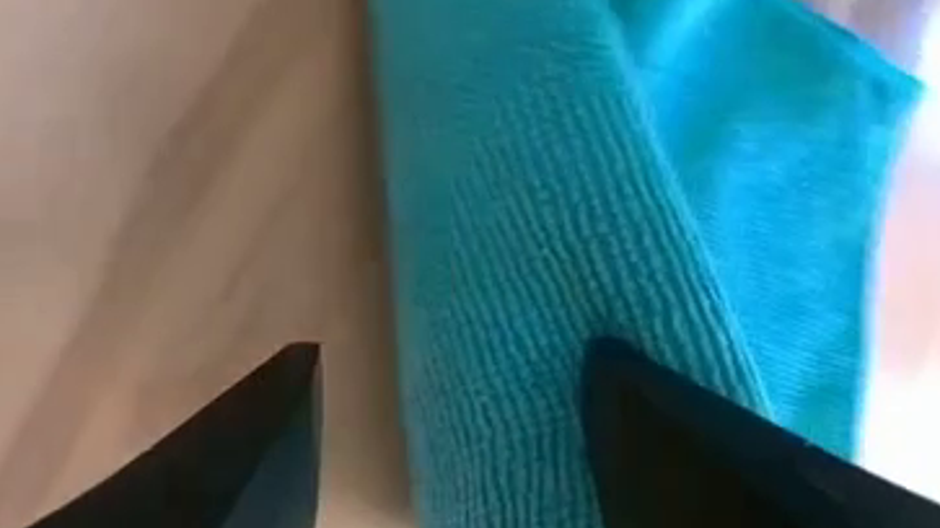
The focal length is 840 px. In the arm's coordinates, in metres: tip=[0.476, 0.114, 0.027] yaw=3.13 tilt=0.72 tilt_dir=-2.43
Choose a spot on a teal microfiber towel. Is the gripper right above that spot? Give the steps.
Teal microfiber towel: pixel (555, 32)
Spot straight below the gripper: (405, 370)
Offset right in the picture ≈ 0.019 m
Offset up in the picture ≈ 0.049 m
Picture right, in the arm's axes = (cos(yaw), sin(yaw)) = (cos(3.13), sin(3.13)) = (-1.000, 0.012)
Picture up, in the arm's axes = (-sin(yaw), cos(yaw)) = (-0.012, -1.000)
Move = offset right × picture right + offset up × picture up = 0.019 × (-1.000, 0.012) + 0.049 × (-0.012, -1.000) = (-0.020, -0.049) m
Target = tip + move = (0.476, 0.114) + (-0.020, -0.049) = (0.456, 0.065) m
Distance to move = √((-0.020)² + (-0.049)²) = 0.053 m
Lined up (within 0.02 m)? 0.053 ≥ 0.02, so no
